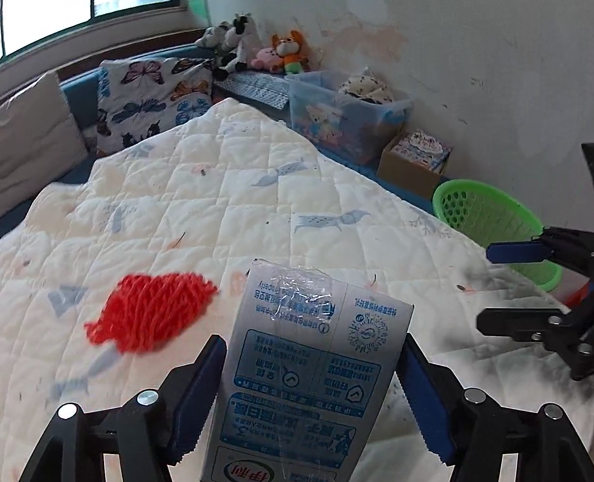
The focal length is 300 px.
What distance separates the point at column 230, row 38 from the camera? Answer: 126.0 centimeters
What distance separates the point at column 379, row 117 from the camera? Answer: 88.8 centimeters
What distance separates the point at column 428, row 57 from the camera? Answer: 86.5 centimeters
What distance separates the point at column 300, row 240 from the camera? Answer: 29.5 centimeters
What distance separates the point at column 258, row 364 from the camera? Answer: 9.8 centimeters
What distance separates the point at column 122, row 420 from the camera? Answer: 5.9 centimeters
